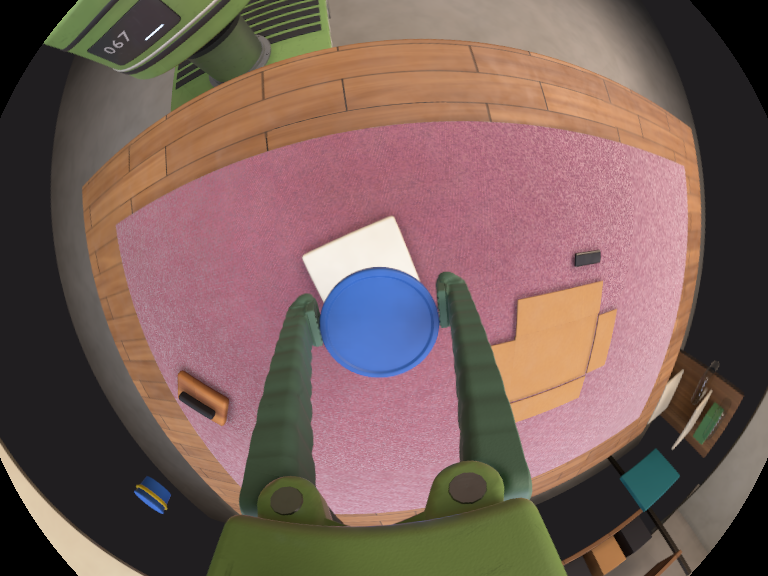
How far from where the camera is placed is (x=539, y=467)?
0.54 meters

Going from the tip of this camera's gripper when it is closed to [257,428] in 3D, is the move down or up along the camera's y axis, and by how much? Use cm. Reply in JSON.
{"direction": "down", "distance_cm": 3.8}

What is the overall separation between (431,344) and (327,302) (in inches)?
3.72

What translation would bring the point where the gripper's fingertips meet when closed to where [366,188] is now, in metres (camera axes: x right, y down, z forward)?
(-0.018, -0.151, 0.093)

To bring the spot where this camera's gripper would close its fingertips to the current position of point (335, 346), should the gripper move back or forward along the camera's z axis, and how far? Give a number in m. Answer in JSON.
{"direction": "back", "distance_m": 0.022}

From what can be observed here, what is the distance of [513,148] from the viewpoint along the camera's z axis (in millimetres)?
311

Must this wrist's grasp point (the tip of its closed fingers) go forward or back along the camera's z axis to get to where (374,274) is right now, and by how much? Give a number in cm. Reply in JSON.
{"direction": "back", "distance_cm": 4.1}

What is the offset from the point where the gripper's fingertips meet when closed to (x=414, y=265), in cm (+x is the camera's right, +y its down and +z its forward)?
(4.9, -4.7, 12.5)

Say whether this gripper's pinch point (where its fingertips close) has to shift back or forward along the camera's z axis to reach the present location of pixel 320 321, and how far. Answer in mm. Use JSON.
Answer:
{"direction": "back", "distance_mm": 31}

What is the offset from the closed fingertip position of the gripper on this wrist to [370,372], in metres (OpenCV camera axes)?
(-0.006, 0.061, -0.015)

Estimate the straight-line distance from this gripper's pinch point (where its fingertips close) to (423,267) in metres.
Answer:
0.15

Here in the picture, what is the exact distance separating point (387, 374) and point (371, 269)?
0.316 ft

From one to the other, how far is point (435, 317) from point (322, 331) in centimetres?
9.4

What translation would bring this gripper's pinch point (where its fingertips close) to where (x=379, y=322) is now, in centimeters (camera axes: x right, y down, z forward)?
(0.2, 1.3, -2.7)

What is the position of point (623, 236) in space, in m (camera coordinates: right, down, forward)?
(0.500, -0.107, 0.352)

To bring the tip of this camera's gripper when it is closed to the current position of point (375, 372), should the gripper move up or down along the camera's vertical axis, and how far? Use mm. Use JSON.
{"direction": "down", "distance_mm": 61}

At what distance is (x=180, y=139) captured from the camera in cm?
28.7

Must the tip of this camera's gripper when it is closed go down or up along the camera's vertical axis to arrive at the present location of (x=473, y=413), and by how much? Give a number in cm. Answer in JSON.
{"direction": "down", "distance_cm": 2.6}

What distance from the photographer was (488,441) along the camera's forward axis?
0.06 metres

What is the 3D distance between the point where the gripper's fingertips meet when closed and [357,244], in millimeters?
129
